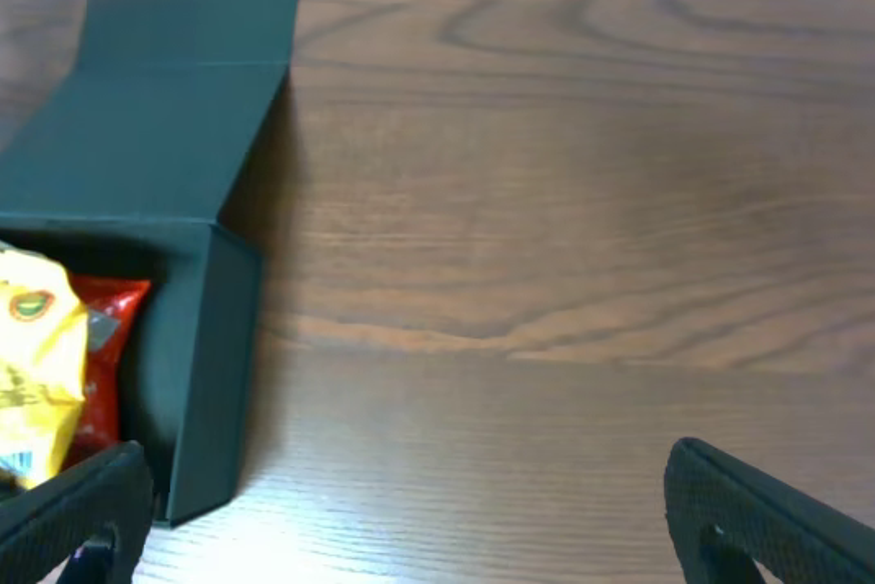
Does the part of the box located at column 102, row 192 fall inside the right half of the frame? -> no
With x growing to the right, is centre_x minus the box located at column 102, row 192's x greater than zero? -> yes
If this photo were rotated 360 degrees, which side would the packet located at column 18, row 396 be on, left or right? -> left
